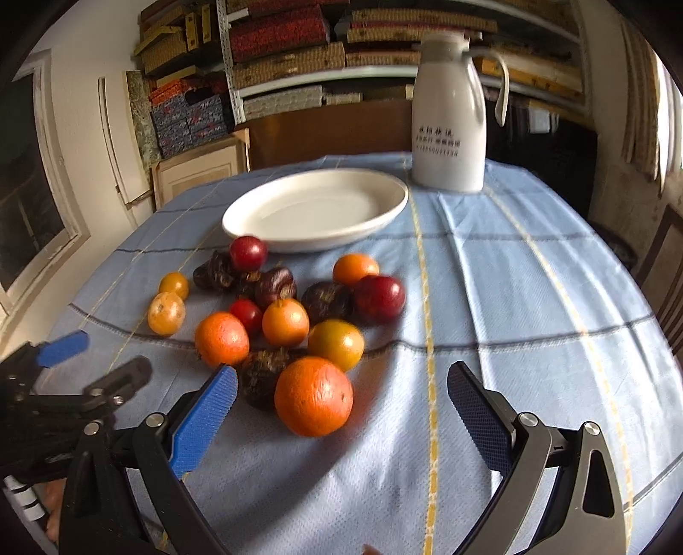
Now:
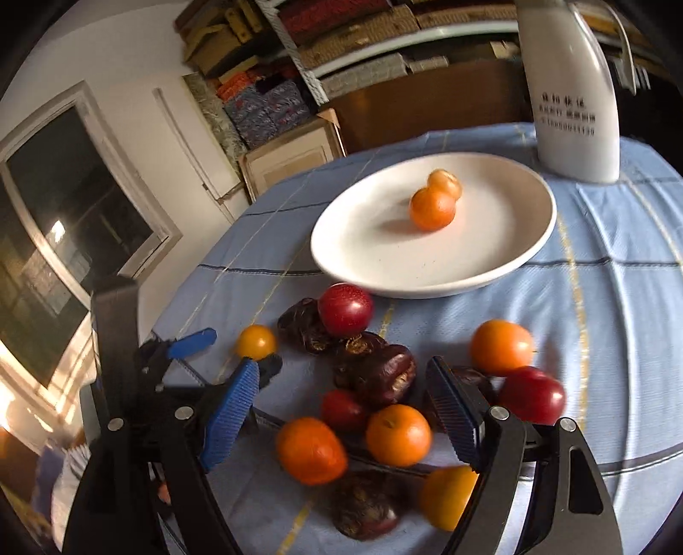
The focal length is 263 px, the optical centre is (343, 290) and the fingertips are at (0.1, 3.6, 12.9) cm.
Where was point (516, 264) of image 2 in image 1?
[371, 225]
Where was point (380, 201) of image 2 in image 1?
[278, 197]
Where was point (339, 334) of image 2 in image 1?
[242, 268]
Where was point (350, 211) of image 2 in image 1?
[255, 201]
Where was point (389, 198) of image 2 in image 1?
[285, 196]
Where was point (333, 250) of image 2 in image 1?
[240, 222]
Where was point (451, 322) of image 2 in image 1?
[324, 266]
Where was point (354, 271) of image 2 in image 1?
[254, 232]
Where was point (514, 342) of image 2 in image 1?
[365, 264]
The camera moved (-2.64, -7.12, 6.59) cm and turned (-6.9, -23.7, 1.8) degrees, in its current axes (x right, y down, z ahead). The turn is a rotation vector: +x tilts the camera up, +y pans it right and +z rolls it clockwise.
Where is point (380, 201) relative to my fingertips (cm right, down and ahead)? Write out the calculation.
Match in image 1: (278, 197)
Lens distortion: too large to triangulate
Estimated depth ≈ 32.3 cm
Right of the camera ≈ 4.7 cm
Down from the camera ≈ -11.5 cm
From the fingertips = (right, down, depth) − fingertips = (4.7, -11.5, 32.3) − (0.1, 3.6, 12.9) = (4.6, -15.1, 19.4) cm
Would closing now pinch that exact spot? no
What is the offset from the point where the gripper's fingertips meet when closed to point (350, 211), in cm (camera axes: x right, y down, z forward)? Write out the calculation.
Match in image 1: (255, 201)
Lens distortion: too large to triangulate
Estimated depth ≈ 32.0 cm
Right of the camera ≈ 0.8 cm
Down from the camera ≈ -9.9 cm
From the fingertips = (right, down, depth) − fingertips = (0.8, -9.9, 32.0) − (0.1, 3.6, 12.9) = (0.7, -13.5, 19.1) cm
Would closing now pinch that exact spot? no
